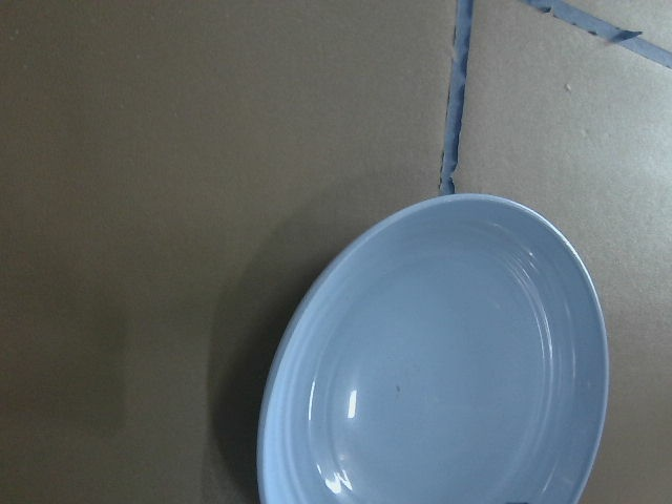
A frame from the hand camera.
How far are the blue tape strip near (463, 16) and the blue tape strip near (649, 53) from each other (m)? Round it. roughly 0.16 metres
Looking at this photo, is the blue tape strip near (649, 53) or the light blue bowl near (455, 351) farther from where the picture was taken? the blue tape strip
